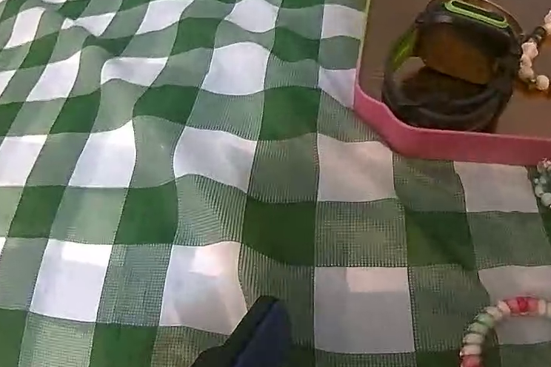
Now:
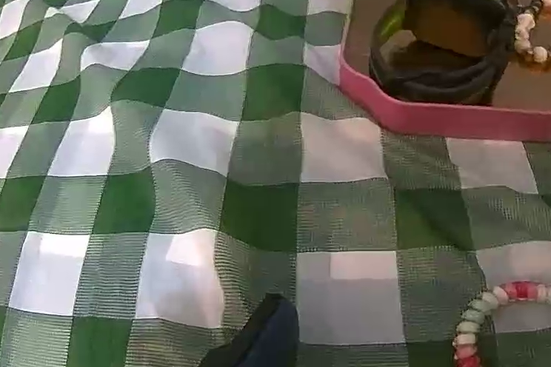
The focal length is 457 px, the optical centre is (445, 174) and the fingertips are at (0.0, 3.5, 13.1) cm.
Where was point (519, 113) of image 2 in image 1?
[523, 140]
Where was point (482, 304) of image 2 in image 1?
[486, 318]
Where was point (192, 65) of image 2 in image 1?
[211, 84]
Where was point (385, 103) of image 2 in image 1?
[397, 128]
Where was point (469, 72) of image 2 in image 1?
[476, 99]
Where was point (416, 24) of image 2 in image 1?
[426, 52]
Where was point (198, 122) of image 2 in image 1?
[219, 140]
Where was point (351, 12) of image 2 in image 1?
[364, 37]
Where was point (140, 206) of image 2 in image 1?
[163, 218]
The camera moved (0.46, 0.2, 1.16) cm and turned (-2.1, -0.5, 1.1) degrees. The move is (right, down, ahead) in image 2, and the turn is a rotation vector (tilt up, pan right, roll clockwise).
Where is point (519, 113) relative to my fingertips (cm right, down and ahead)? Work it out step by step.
Same point in image 1: (523, 140)
Lens distortion: small
With the camera's turn undone = (523, 140) rotated by (2.1, 0.5, -1.1) degrees = (527, 121)
Disparity in x = 527 − 519 = 8 px, too small to triangulate
Depth by eye ≈ 17.4 cm
Right of the camera = (x − centre x) × depth ÷ focal length = (519 − 445) × 17.4 ÷ 457 = 2.8 cm
Down from the camera = (y − centre y) × depth ÷ focal length = (113 − 174) × 17.4 ÷ 457 = -2.3 cm
From the fingertips = (right, down, depth) − fingertips = (2.8, -2.3, 17.4) − (0.0, 3.5, 13.1) = (2.8, -5.8, 4.3) cm
Is that point where the fingertips would close? no
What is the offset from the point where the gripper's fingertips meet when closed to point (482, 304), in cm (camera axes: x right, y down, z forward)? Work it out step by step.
Same point in image 1: (486, 318)
Lens distortion: too large to triangulate
Depth by eye ≈ 13.7 cm
Right of the camera = (x − centre x) × depth ÷ focal length = (482 − 445) × 13.7 ÷ 457 = 1.1 cm
Down from the camera = (y − centre y) × depth ÷ focal length = (304 − 174) × 13.7 ÷ 457 = 3.9 cm
From the fingertips = (right, down, depth) − fingertips = (1.1, 3.9, 13.7) − (0.0, 3.5, 13.1) = (1.1, 0.4, 0.6) cm
Is that point where the fingertips would close? yes
